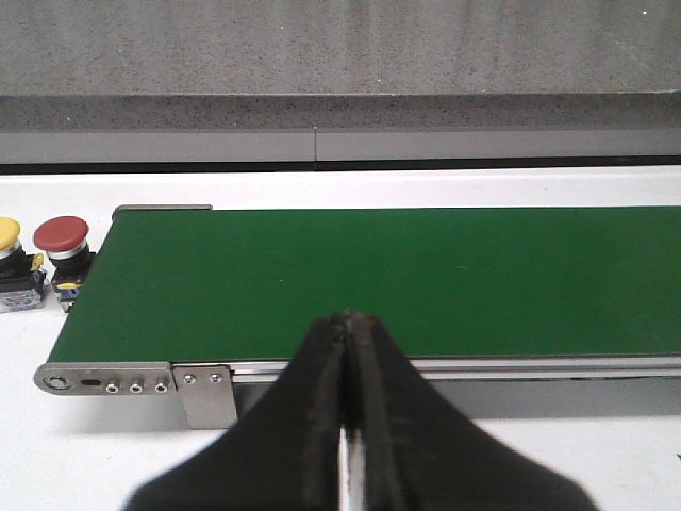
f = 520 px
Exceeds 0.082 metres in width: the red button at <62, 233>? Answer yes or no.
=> no
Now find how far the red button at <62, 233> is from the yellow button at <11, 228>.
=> Straight line: 0.042 metres.
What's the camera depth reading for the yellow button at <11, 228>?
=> Its depth is about 0.400 metres.
